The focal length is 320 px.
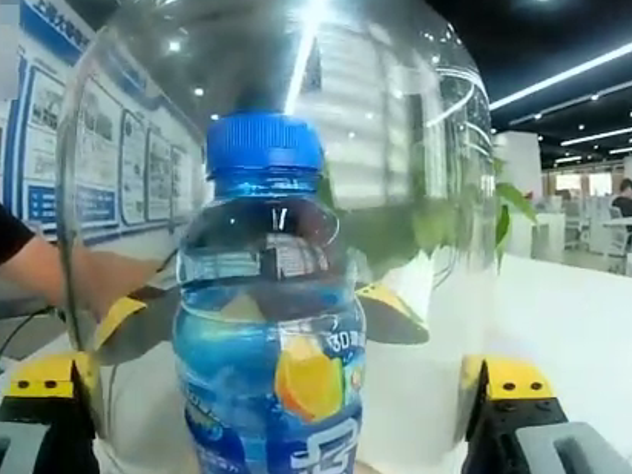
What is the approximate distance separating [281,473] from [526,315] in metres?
0.565

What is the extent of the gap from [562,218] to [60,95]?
5.568 metres

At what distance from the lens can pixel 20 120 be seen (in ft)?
4.057

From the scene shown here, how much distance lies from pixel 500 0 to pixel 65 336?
3442 millimetres

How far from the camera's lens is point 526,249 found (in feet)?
11.766

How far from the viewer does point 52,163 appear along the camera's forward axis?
64.55 inches

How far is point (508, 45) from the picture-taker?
262.2 centimetres

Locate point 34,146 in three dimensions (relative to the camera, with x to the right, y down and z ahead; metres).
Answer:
(-1.753, -0.528, 1.412)

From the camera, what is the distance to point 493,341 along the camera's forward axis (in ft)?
1.350

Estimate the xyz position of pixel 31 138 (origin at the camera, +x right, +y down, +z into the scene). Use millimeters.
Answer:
(-1747, -568, 1368)

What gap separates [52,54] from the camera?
1412 mm

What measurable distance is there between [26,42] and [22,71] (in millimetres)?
203

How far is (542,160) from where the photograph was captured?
503.7 cm

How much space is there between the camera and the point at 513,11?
2.074 metres

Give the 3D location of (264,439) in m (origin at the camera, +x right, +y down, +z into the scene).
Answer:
(-0.014, 0.062, 0.085)

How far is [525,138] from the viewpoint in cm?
503.1
